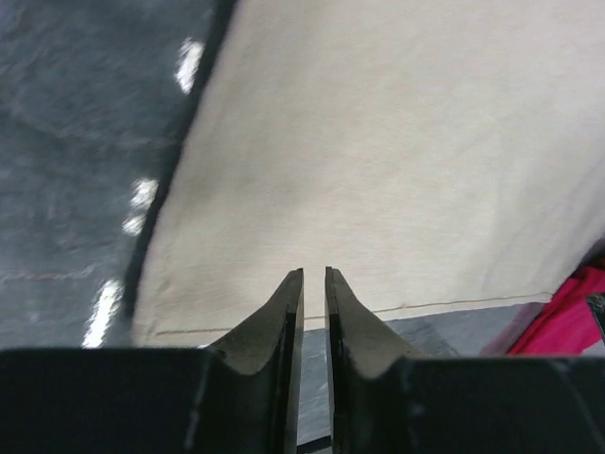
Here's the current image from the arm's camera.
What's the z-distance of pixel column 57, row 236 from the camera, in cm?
Approximately 14.0 centimetres.
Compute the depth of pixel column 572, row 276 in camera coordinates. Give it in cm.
Approximately 49.6 centimetres.
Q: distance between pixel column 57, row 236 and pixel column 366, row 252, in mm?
Approximately 156 millimetres.
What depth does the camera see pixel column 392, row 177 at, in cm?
Approximately 20.9 centimetres.
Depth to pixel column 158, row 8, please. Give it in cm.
Approximately 11.5 centimetres.
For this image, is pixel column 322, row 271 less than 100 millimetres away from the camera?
No.
